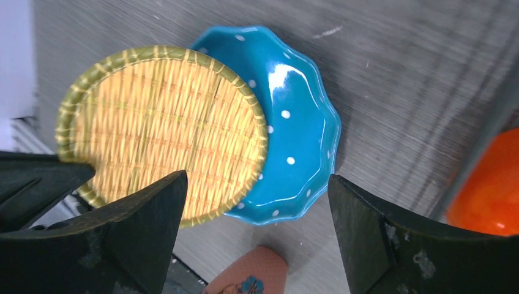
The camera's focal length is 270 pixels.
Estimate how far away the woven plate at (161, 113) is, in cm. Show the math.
Actual span ~ 17.1 cm
Edges: (59, 109), (265, 156)
Apparent span = sqrt((265 - 59)**2 + (156 - 109)**2) = 211 px
Depth = focal length * actual span / apparent span = 270 * 17.1 / 211 = 21.9 cm
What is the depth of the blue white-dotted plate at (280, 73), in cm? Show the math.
Actual span ~ 17.5 cm
Edges: (253, 26), (294, 219)
Apparent span = sqrt((294 - 253)**2 + (219 - 26)**2) = 197 px
Depth = focal length * actual span / apparent span = 270 * 17.5 / 197 = 24.0 cm
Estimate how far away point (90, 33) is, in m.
0.345
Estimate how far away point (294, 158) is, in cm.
25.3
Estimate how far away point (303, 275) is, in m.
0.306
